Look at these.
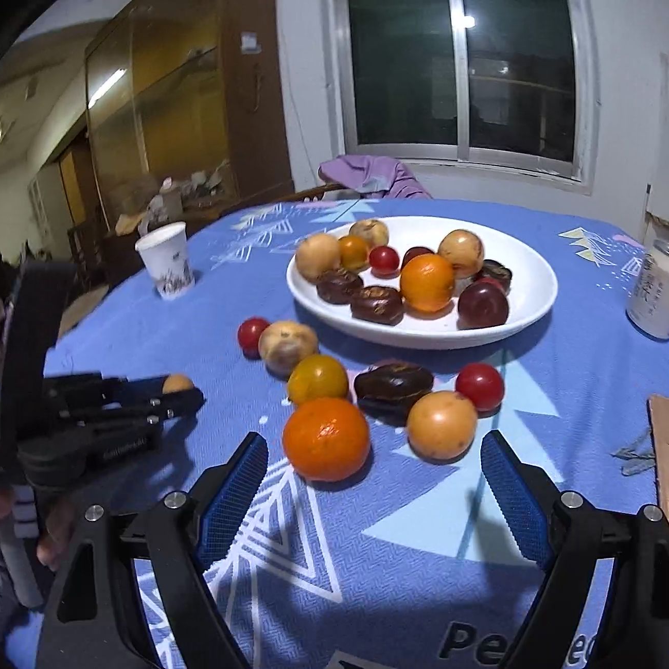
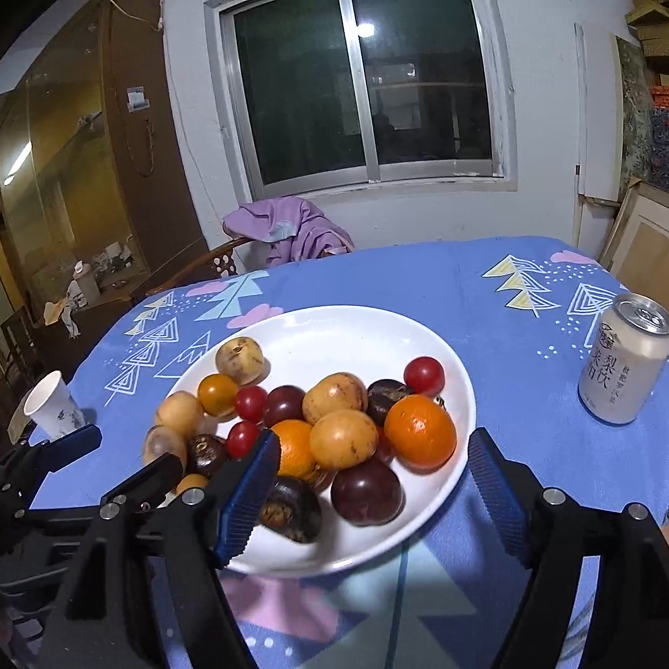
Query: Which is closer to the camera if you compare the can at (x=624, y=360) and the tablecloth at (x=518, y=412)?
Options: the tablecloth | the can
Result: the can
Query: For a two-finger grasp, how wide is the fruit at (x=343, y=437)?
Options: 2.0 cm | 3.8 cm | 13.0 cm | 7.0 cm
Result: 3.8 cm
